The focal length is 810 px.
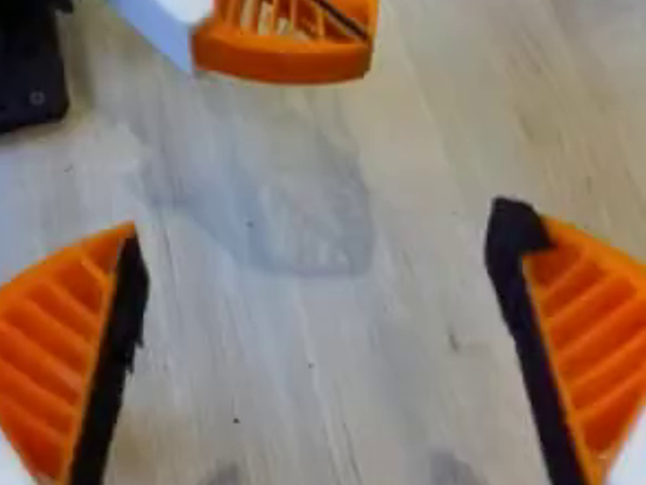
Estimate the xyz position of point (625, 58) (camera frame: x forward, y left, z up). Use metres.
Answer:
(0.463, -0.172, 0.105)

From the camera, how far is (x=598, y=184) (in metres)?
0.431

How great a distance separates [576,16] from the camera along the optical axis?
47.6 cm

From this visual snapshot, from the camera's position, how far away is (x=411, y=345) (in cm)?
39.7

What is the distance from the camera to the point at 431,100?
0.453 meters

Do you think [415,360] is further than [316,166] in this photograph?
No

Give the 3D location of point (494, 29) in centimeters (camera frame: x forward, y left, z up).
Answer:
(47.2, -10.0, 12.5)

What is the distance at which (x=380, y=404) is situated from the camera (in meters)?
0.386

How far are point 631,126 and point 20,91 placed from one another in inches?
13.39

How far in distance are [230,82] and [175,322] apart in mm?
146

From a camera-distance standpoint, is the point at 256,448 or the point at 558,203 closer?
the point at 256,448

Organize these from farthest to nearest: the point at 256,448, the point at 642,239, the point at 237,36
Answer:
the point at 642,239, the point at 256,448, the point at 237,36

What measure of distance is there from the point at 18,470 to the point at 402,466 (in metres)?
0.253

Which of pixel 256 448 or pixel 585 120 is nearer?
pixel 256 448

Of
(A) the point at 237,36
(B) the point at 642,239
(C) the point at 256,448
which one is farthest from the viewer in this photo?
(B) the point at 642,239

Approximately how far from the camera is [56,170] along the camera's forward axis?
440mm

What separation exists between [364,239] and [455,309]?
58mm

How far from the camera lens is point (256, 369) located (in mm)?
393

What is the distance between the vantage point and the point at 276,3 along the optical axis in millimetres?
265

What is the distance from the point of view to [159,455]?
37.7 cm

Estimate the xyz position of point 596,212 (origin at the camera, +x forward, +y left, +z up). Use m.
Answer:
(0.425, -0.142, 0.016)

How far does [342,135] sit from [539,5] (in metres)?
0.146

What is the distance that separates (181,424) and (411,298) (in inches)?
5.01
